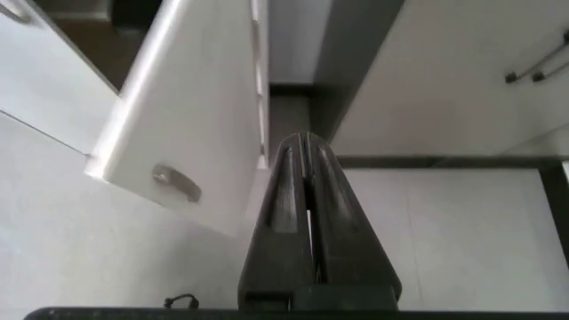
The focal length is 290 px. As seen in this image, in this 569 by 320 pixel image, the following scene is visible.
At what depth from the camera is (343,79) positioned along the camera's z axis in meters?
0.649

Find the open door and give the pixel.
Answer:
[178, 106]

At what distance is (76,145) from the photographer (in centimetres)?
86.7

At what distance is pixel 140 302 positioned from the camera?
0.889m

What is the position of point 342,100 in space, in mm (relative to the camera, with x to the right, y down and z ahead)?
(137, -134, 659)

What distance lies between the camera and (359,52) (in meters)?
0.531

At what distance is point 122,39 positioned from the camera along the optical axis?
0.472m

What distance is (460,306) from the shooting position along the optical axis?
0.988 m

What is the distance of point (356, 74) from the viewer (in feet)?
1.813

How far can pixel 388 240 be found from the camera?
103.3cm
